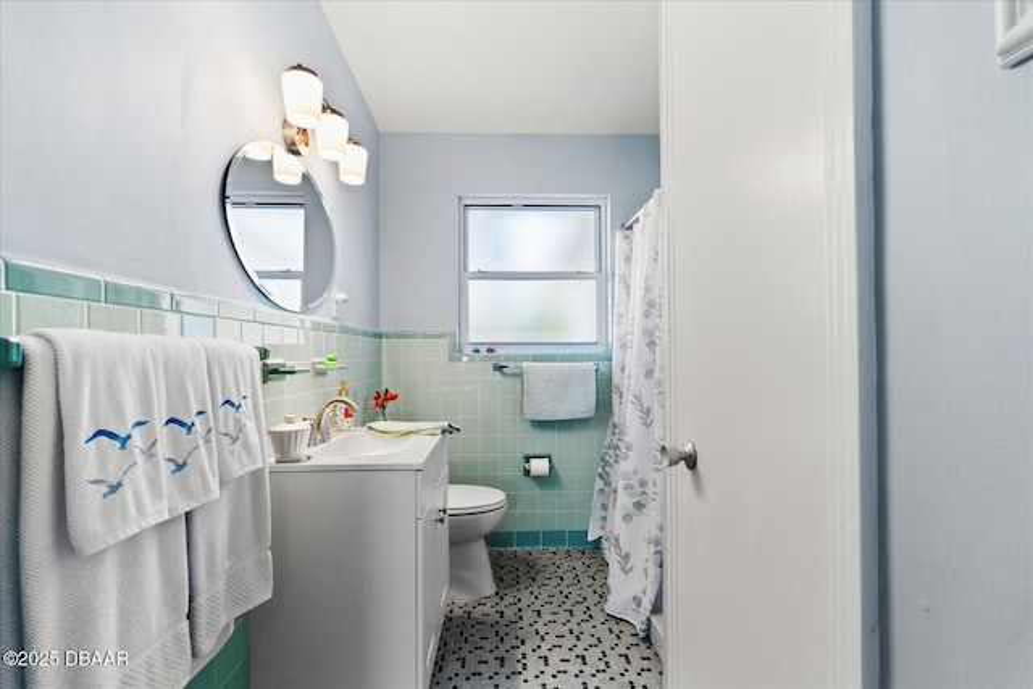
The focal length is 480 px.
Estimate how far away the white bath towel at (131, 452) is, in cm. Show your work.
Opposite edges: (49, 328), (88, 556)
True size: about 31.7 cm
Size in the image = sqrt((88 - 49)^2 + (556 - 328)^2) = 231 px
Depth = focal length * true size / size in the image = 480 * 31.7 / 231 = 65.9 cm
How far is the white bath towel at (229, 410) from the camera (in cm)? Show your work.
Opposite edges: (227, 339), (247, 474)
True size: about 26.8 cm
Size in the image = sqrt((247 - 227)^2 + (474 - 339)^2) = 136 px
Depth = focal length * true size / size in the image = 480 * 26.8 / 136 = 94.6 cm
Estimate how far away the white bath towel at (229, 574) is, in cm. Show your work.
Opposite edges: (265, 467), (198, 658)
True size: about 38.5 cm
Size in the image = sqrt((265 - 198)^2 + (658 - 467)^2) = 202 px
Depth = focal length * true size / size in the image = 480 * 38.5 / 202 = 91.5 cm
